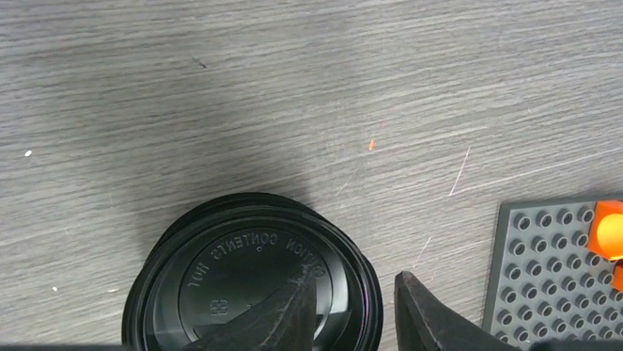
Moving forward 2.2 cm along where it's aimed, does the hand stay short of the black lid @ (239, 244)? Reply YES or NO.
NO
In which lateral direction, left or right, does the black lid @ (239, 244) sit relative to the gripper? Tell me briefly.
Going by the photo, left.
